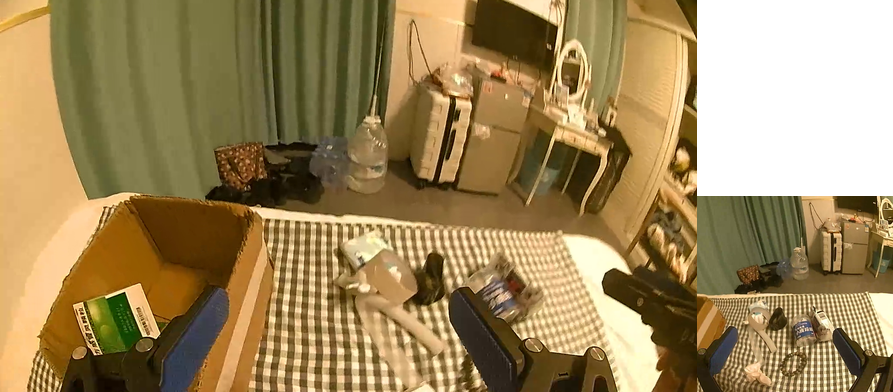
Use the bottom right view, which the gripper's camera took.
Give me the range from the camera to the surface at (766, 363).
About 11.4 inches from the camera.
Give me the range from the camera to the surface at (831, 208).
About 51.6 inches from the camera.
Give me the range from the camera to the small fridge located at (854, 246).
About 51.1 inches from the camera.
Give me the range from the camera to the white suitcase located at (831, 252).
About 55.8 inches from the camera.
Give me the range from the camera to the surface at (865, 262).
About 56.2 inches from the camera.
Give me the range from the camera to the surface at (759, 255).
About 76.9 inches from the camera.
